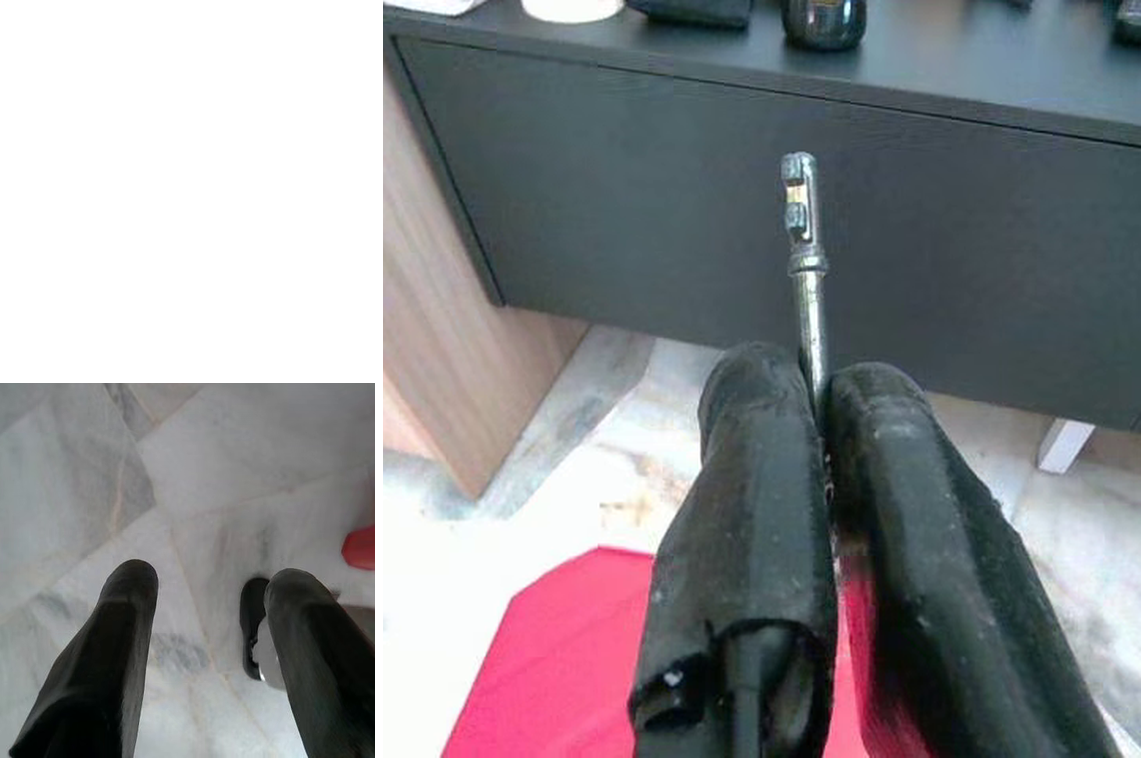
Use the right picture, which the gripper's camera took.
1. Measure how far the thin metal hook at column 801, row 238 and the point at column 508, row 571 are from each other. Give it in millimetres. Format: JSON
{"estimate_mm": 835}
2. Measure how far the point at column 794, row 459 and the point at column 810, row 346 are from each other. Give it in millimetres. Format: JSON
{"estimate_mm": 35}
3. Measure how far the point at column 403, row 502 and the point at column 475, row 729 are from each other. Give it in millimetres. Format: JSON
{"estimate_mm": 675}
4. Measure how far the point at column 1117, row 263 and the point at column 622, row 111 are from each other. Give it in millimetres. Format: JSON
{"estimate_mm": 447}
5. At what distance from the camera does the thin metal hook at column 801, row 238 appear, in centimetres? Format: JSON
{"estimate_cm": 10.0}
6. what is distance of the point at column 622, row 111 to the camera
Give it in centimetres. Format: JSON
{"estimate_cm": 55.3}
